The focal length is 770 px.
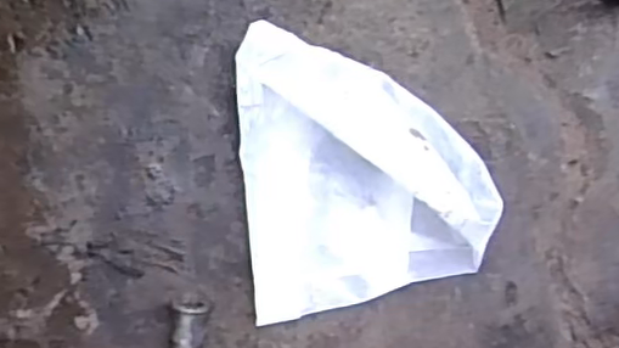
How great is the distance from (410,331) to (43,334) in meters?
0.225

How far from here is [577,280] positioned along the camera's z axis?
482 mm

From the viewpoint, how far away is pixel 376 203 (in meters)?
0.460

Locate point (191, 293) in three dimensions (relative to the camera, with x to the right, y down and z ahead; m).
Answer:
(-0.072, 0.073, 0.475)

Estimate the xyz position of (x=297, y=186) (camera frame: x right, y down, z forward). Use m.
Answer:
(-0.007, 0.008, 0.457)

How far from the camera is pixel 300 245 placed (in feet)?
1.495

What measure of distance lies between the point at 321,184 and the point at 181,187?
86mm

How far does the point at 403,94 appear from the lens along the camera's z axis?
0.451 meters

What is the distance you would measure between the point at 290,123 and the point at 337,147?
0.033m

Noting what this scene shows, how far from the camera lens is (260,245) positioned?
0.454 metres

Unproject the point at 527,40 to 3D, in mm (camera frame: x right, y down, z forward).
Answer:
(139, -85, 486)

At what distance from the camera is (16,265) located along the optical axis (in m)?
0.472

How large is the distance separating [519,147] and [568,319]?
113 mm

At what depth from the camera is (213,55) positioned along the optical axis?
475mm

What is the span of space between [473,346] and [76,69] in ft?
0.980

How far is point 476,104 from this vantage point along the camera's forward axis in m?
0.475

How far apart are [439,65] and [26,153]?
25.7cm

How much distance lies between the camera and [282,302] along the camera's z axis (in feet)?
1.493
